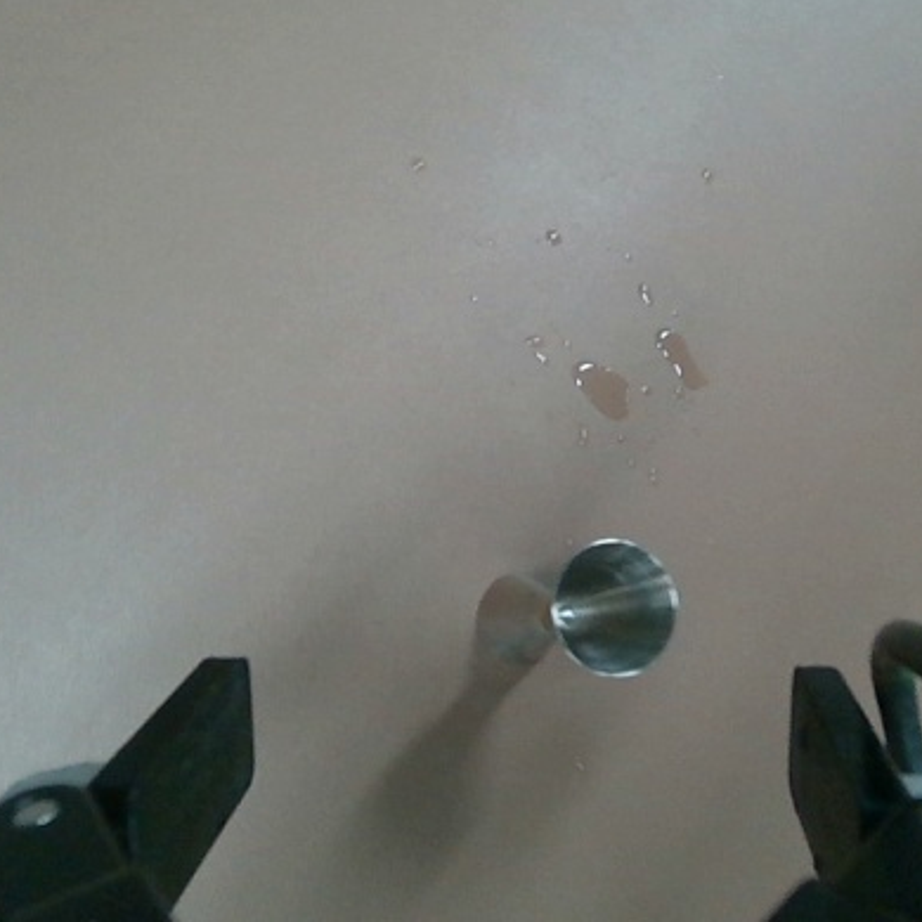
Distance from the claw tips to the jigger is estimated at 0.169 metres.
